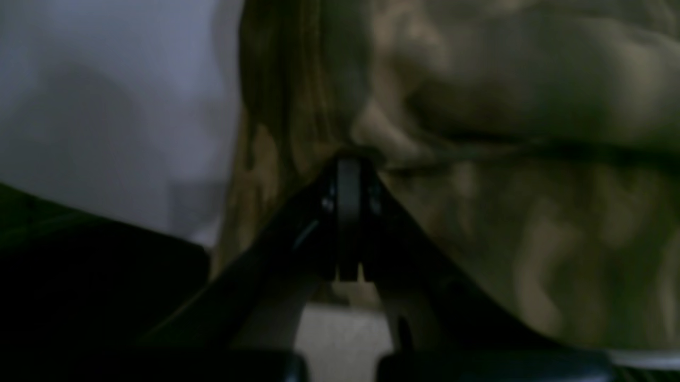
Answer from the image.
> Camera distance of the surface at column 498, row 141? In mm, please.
133 mm
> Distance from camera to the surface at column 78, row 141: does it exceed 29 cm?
no
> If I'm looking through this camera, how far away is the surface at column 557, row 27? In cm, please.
12.1 cm
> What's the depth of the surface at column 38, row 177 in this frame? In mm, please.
153 mm
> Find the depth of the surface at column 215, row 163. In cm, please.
13.9 cm
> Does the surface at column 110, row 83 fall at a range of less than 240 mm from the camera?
yes
